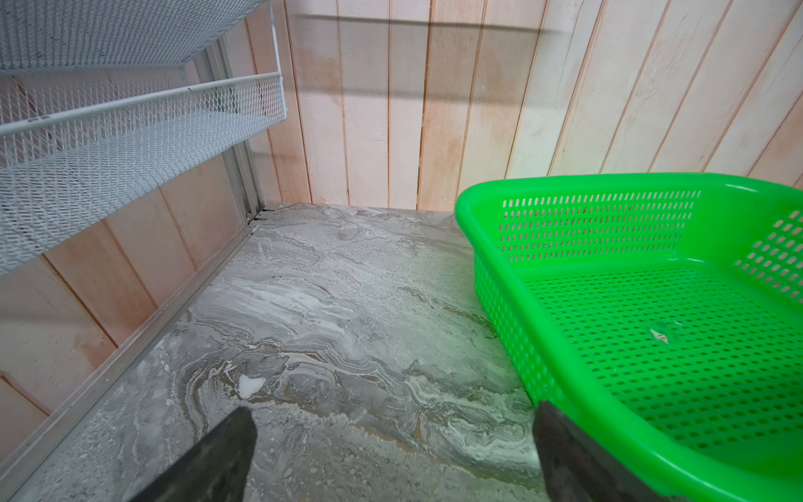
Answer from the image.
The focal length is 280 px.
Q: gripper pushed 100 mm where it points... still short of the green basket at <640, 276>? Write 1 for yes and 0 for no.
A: 1
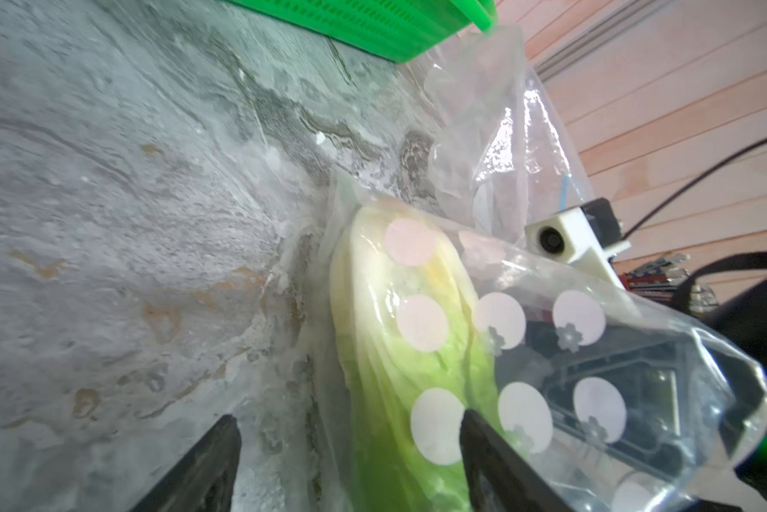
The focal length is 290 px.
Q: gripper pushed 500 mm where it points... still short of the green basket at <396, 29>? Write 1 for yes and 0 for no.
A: 0
